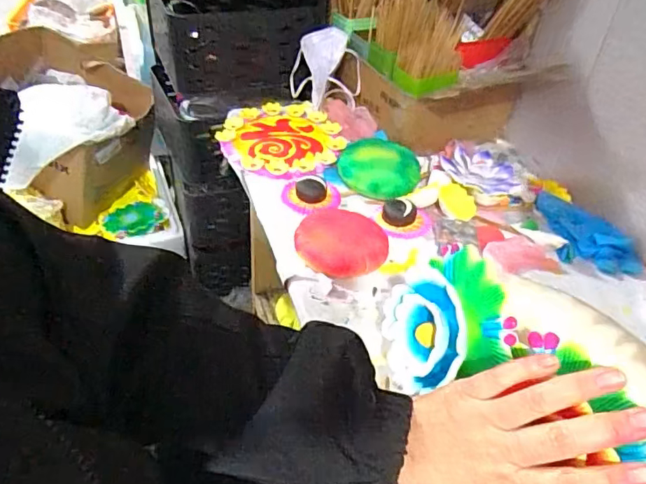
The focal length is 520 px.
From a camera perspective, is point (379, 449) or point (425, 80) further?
point (425, 80)

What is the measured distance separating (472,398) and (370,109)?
1.985 ft

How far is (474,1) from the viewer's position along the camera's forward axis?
0.782 meters

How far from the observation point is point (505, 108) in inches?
32.91

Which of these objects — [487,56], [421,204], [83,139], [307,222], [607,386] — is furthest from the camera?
[83,139]

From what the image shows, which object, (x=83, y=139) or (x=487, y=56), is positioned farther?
(x=83, y=139)

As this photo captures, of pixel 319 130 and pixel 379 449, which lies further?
pixel 319 130

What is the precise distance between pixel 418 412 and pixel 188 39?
2.346 feet

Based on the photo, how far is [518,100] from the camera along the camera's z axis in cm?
82.3

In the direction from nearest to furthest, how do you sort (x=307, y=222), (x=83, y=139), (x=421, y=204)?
(x=307, y=222)
(x=421, y=204)
(x=83, y=139)

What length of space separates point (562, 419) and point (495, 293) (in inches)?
3.74

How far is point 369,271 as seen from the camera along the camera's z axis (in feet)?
1.992

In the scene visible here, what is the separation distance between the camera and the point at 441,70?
2.454 feet

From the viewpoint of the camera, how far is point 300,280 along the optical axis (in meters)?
0.593

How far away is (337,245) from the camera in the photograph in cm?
61.2

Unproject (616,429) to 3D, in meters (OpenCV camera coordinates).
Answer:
(0.153, 0.097, 0.274)

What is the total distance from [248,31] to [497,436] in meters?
0.733

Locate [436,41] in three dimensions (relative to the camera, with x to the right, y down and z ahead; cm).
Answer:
(16.4, -29.0, 75.7)

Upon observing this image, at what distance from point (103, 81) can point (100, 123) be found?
24.8cm

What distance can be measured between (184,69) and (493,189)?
1.793 ft

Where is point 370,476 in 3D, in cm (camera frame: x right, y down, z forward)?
(2.7, 13.5, 30.0)

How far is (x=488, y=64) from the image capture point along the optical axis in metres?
0.791

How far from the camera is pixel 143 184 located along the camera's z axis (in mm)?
1390
